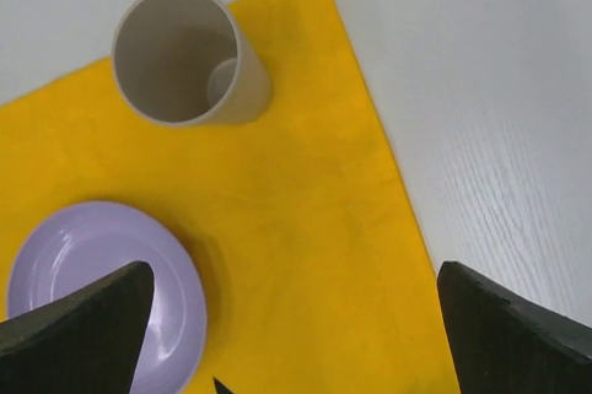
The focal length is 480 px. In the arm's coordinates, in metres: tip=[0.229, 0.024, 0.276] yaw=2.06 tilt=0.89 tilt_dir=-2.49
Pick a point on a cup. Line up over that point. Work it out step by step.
Cup: at (184, 57)
Spot straight below the gripper: (358, 225)
Offset right in the image ≈ -0.131 m
Offset up in the image ≈ 0.133 m
Image right, in the arm's axes = (cos(yaw), sin(yaw)) = (cos(2.06), sin(2.06)) = (-0.470, 0.883)
Image up, in the arm's axes = (-sin(yaw), cos(yaw)) = (-0.883, -0.470)
Move = offset right * image right + offset up * image up = -0.131 * (-0.470, 0.883) + 0.133 * (-0.883, -0.470) = (-0.056, -0.178) m
Target = tip + move = (0.229, 0.024) + (-0.056, -0.178) = (0.173, -0.154) m
Distance to move = sqrt((-0.056)^2 + (-0.178)^2) = 0.187 m
Lined up to begin with (within 0.02 m)? 0.187 >= 0.02, so no
